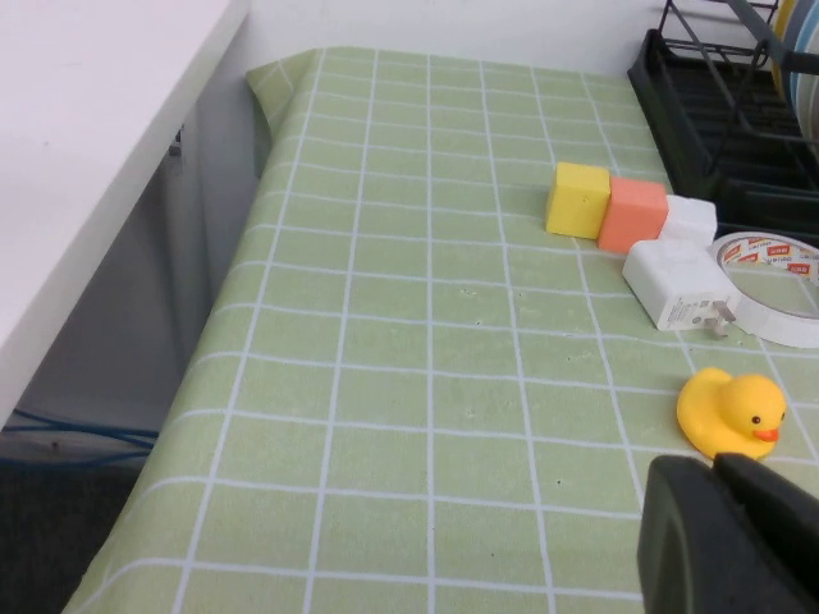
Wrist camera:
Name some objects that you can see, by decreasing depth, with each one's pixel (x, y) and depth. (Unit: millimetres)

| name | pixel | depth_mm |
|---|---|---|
| plate | [810, 129] | 527 |
| plate | [805, 85] | 520 |
| black dish rack | [723, 133] | 517 |
| yellow cube | [580, 195] | 496 |
| white cube | [694, 220] | 492 |
| orange cube | [637, 210] | 486 |
| white tape roll | [753, 316] | 449 |
| white power adapter | [677, 283] | 438 |
| yellow rubber duck | [717, 411] | 370 |

